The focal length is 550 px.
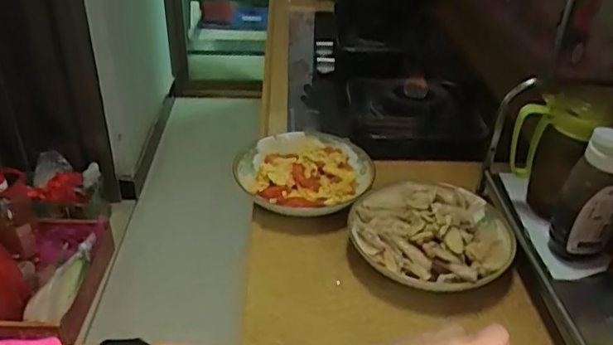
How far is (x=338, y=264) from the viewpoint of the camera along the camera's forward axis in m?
0.674

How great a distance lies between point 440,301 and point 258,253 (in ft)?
0.741

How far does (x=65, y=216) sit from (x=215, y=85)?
3.291 feet

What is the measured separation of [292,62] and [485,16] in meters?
1.059

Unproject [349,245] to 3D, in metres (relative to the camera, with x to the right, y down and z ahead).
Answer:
(0.054, 0.091, 0.696)

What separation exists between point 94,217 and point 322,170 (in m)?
1.140

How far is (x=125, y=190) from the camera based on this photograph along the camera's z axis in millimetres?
2051

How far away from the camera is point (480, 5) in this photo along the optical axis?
1284mm

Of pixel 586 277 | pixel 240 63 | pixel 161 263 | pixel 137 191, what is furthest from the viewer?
pixel 240 63

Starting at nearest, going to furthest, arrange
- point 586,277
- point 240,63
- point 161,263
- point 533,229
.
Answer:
point 586,277 → point 533,229 → point 161,263 → point 240,63

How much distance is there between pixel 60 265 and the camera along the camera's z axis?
5.235 ft

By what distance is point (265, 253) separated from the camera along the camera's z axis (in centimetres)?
69.1

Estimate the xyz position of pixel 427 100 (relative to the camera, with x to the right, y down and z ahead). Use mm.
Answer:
(220, -131, 1007)

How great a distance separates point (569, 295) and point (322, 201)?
31.6 cm

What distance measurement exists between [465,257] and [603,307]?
165 millimetres

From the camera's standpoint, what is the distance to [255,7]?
108.86 inches

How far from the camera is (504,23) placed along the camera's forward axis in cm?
130.9

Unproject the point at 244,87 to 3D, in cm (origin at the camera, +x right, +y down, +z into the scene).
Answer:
(-28.5, -39.3, 255.6)

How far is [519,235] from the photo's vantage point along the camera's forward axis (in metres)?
0.674

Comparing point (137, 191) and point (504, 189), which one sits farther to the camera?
point (137, 191)

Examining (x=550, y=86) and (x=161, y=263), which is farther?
(x=161, y=263)

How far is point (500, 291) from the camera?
64.5cm
